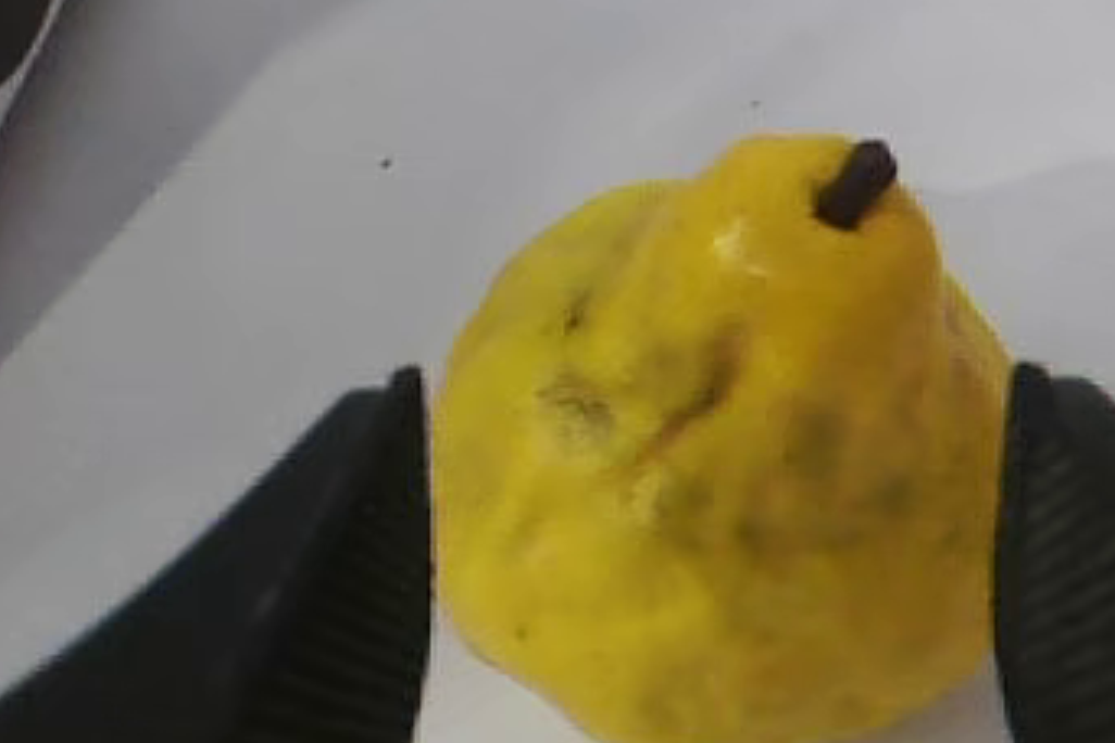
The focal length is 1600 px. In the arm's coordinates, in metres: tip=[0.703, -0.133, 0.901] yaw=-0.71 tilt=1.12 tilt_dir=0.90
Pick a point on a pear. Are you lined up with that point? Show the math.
Pear: pixel (722, 451)
Where the gripper would land, going straight down: (739, 725)
Gap right in the picture ≈ 0.000 m
Gap up in the picture ≈ 0.017 m
Picture right, in the arm's axes = (cos(yaw), sin(yaw)) = (cos(-0.71), sin(-0.71)) = (0.758, -0.652)
Picture up, in the arm's axes = (-sin(yaw), cos(yaw)) = (0.652, 0.758)
Move = gap right * picture right + gap up * picture up = 0.000 * (0.758, -0.652) + 0.017 * (0.652, 0.758) = (0.011, 0.013) m
New position = tip + move = (0.703, -0.133) + (0.011, 0.013) = (0.714, -0.120) m
Distance to move = sqrt(0.011^2 + 0.013^2) = 0.017 m
Lined up (within 0.02 m)? 0.017 < 0.02, so yes
